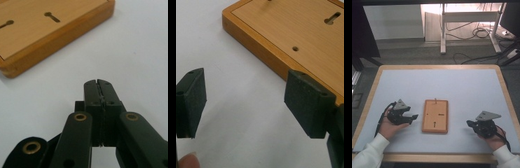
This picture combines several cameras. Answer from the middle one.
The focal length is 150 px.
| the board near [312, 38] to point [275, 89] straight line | 2.4 inches |
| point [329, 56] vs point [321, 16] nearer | point [329, 56] |
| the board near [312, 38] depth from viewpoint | 6.1 inches |
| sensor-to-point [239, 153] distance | 4.4 inches |
